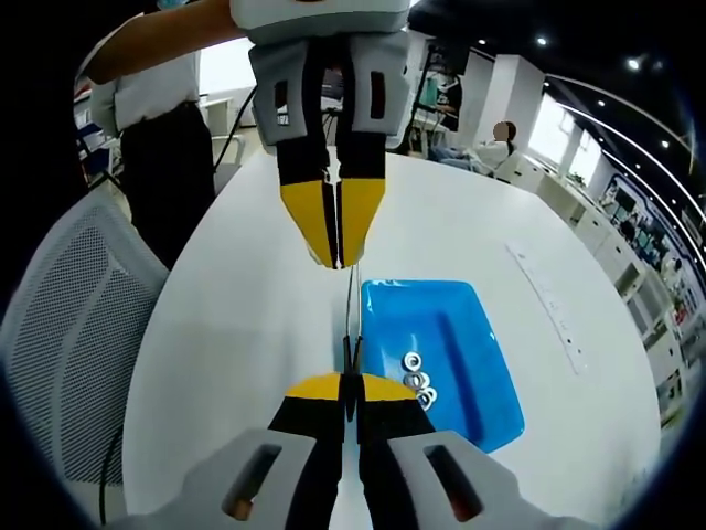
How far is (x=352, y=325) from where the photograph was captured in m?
0.23

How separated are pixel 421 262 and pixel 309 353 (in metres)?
0.20

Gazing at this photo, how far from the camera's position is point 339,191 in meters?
0.10

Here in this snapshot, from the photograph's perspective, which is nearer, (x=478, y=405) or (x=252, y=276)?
(x=478, y=405)

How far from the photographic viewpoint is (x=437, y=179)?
595 millimetres

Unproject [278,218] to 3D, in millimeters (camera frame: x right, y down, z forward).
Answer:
(-121, -83, 350)

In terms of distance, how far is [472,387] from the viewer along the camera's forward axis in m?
0.19

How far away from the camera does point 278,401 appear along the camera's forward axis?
16.8cm

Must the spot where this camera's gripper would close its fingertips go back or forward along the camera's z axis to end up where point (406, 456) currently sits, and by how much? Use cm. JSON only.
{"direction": "back", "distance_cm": 7.8}

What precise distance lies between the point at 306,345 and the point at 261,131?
183mm

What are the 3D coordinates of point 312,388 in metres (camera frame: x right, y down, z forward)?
(-0.018, 0.049, 0.088)

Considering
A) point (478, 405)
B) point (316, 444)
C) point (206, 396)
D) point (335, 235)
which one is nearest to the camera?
point (316, 444)

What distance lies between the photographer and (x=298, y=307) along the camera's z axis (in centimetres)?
24.1

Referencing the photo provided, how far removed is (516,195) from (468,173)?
21.3cm

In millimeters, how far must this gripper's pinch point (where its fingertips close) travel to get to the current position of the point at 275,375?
100

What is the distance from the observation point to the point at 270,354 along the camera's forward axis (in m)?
0.20

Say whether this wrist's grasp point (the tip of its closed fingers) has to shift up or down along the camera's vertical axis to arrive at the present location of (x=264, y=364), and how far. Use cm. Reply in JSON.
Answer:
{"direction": "down", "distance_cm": 2.5}

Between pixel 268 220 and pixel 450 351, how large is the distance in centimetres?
31.2

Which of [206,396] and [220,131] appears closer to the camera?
[206,396]

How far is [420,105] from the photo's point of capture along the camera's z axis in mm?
1490

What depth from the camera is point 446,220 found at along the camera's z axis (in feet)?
1.40

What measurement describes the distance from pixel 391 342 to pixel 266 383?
12.6 cm

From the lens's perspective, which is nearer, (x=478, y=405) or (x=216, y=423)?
(x=216, y=423)

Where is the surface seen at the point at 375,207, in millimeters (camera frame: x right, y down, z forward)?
(10, -30, 107)

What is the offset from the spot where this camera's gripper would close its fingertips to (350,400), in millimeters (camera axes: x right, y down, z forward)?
(-6, 5, -19)

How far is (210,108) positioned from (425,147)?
338.4cm

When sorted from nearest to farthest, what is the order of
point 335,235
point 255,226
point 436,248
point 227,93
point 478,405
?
point 335,235 < point 478,405 < point 255,226 < point 436,248 < point 227,93
